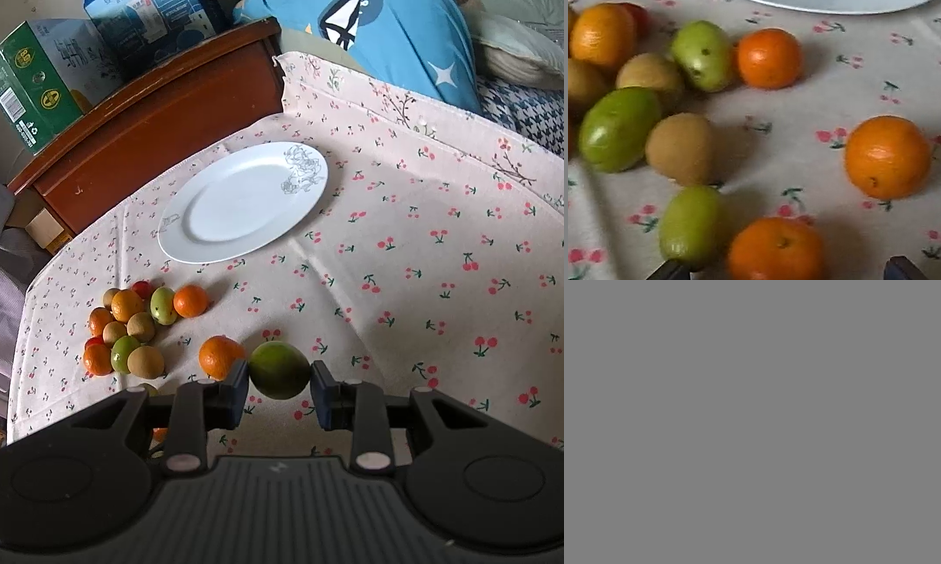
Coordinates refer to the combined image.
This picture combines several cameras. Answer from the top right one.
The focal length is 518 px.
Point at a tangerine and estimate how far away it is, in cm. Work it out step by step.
Position in the image: (777, 262)
Endpoints: (728, 276), (825, 254)
Size in pixels = sqrt((825 - 728)**2 + (276 - 254)**2) = 99 px
True size ~ 3.1 cm
Depth = focal length * true size / size in pixels = 518 * 3.1 / 99 = 16.2 cm
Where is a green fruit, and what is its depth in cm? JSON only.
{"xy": [692, 225], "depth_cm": 16.3}
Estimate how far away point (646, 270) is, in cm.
17.1
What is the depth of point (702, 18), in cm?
26.9
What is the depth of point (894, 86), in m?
0.245
